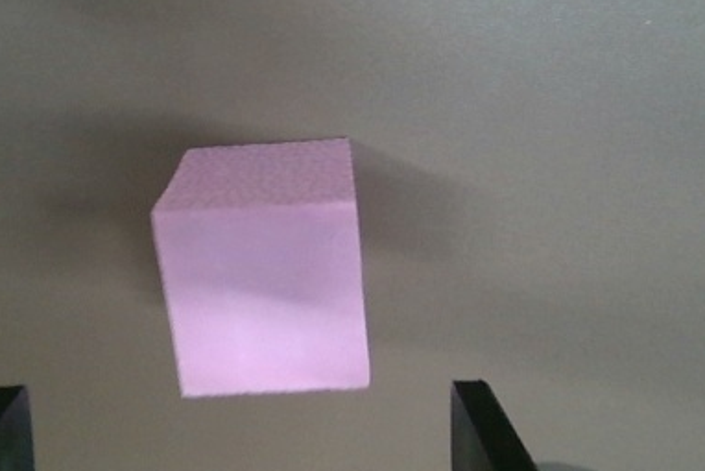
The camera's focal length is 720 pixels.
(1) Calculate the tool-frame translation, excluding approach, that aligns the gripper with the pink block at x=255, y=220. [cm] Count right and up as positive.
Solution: 0.1, 2.9
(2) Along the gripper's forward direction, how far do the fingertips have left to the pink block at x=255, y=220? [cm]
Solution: 4.7
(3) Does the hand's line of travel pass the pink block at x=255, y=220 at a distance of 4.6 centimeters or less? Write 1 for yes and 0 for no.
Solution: 1
